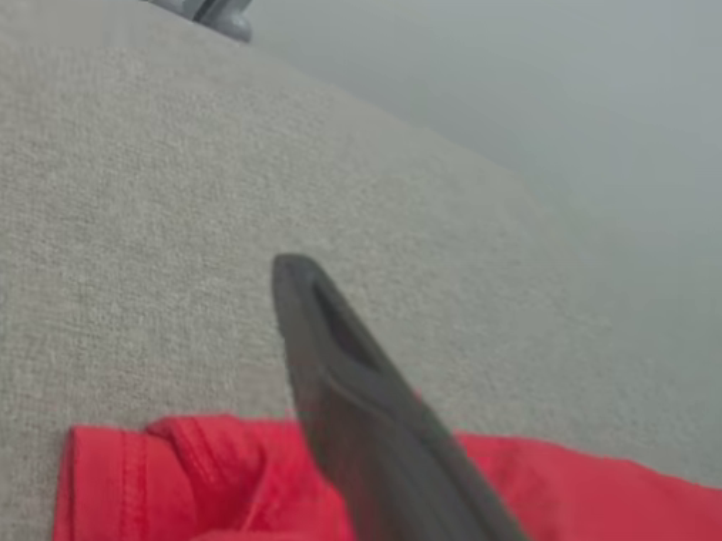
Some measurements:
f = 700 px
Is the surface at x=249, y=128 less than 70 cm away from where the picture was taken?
Yes.
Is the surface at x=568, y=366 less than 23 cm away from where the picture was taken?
No.
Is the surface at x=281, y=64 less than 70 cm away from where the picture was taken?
Yes.
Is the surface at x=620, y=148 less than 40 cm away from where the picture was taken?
No.
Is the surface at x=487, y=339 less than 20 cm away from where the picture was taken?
No.
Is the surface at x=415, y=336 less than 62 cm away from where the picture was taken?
Yes.
